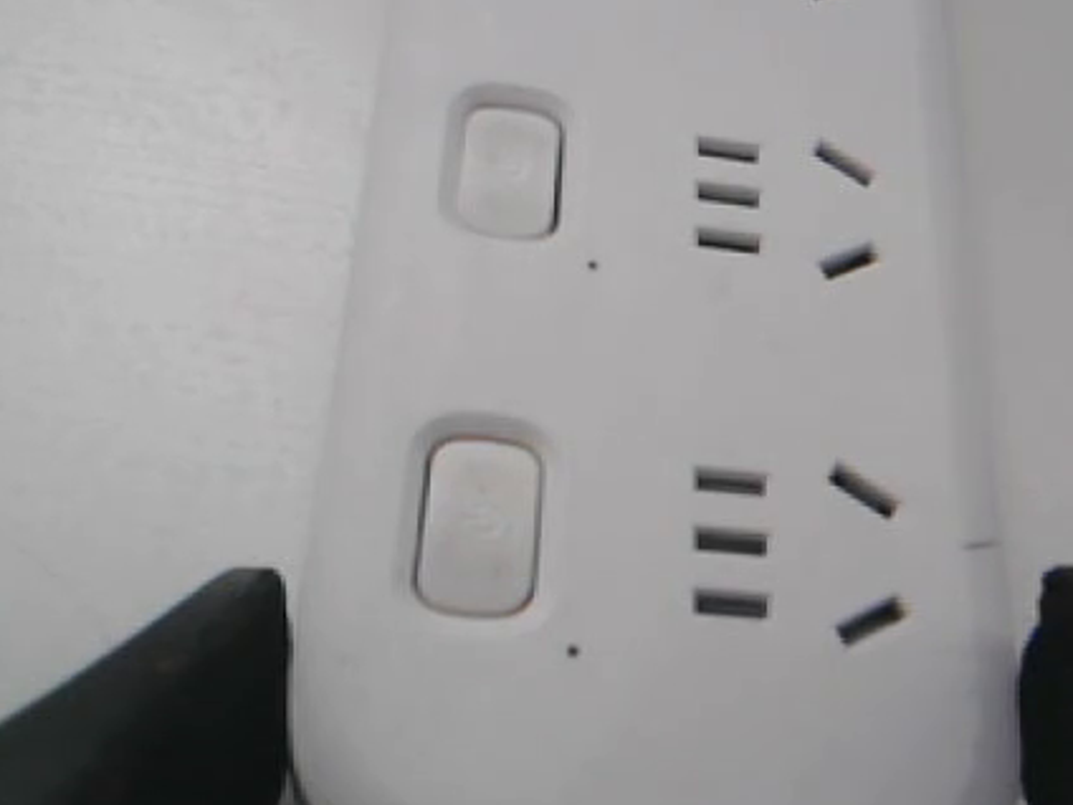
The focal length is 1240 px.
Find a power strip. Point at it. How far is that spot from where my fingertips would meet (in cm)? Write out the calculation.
Where the fingertips would meet: at (670, 711), depth ≈ 12.0 cm
Power strip: at (661, 765), depth ≈ 10.9 cm
Forward = object depth - fingertip depth = 10.9 - 12.0 = -1.1 cm
Right of the fingertips ≈ -0.1 cm
Down from the fingertips ≈ 0.2 cm
Straight-line distance = sqrt(forward^2 + right^2 + down^2) = sqrt((-1.1)^2 + (-0.1)^2 + 0.2^2) = 1.1 cm
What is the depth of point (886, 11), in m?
0.159
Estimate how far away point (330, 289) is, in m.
0.161
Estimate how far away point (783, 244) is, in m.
0.138
